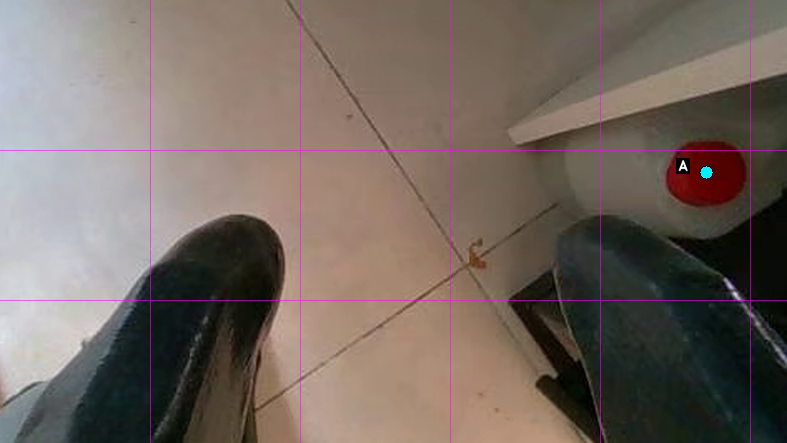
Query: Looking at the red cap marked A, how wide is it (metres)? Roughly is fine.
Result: Around 0.06 m.
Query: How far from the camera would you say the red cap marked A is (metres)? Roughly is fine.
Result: Around 0.48 m.
